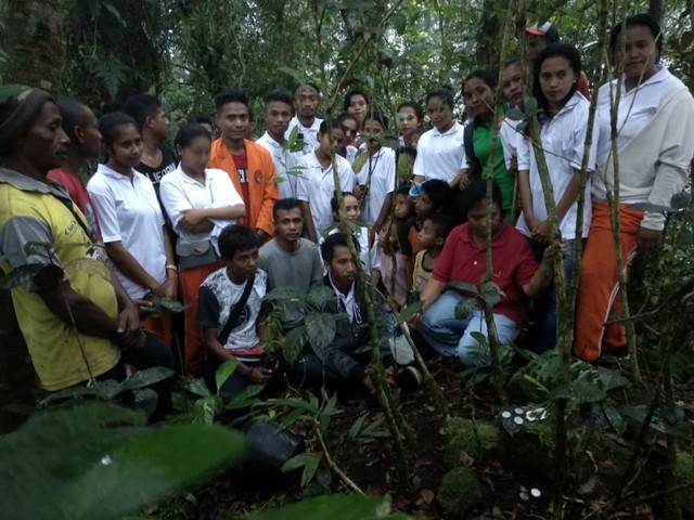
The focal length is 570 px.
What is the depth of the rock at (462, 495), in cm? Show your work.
Edges: (459, 466), (459, 518)
True size ≈ 21.4 cm
Size in the image = 518 − 466 = 52 px
Distance from the camera = focal length × true size ÷ size in the image = 570 × 21.4 ÷ 52 = 234.6 cm
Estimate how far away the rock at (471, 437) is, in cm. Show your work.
Edges: (444, 440), (499, 440)
True size ≈ 25.0 cm
Size in the image = 499 − 444 = 55 px
Distance from the camera = focal length × true size ÷ size in the image = 570 × 25.0 ÷ 55 = 259.1 cm
